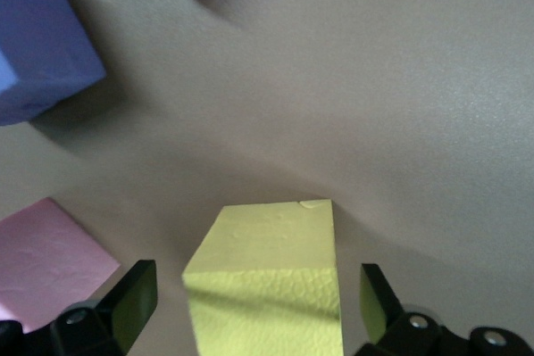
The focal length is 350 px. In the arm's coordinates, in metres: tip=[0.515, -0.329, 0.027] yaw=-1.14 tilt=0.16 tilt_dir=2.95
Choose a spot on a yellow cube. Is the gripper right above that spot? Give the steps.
Yellow cube: pixel (264, 276)
Where the gripper would land: (258, 280)
Offset right in the image: about 0.008 m
Offset up in the image: about 0.024 m
Image right, in the arm's axes = (cos(yaw), sin(yaw)) = (cos(-1.14), sin(-1.14)) = (0.418, -0.909)
Image up, in the arm's axes = (-sin(yaw), cos(yaw)) = (0.909, 0.418)
Move = offset right * image right + offset up * image up = 0.008 * (0.418, -0.909) + 0.024 * (0.909, 0.418) = (0.025, 0.003) m
Target = tip + move = (0.515, -0.329) + (0.025, 0.003) = (0.540, -0.326) m
Distance to move = sqrt(0.025^2 + 0.003^2) = 0.025 m
Lined up (within 0.02 m)? 0.025 >= 0.02, so no
